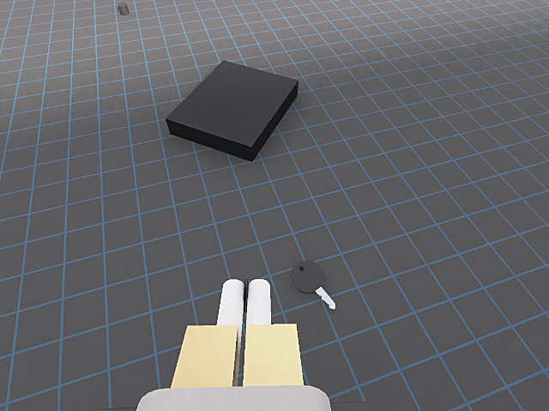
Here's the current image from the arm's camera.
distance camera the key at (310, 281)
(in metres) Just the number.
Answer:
0.270
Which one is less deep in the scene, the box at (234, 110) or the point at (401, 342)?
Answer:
point at (401, 342)
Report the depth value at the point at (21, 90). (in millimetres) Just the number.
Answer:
422
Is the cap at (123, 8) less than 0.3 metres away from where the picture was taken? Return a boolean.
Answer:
False
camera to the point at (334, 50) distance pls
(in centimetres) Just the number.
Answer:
48.3
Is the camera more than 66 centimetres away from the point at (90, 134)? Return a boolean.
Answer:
False
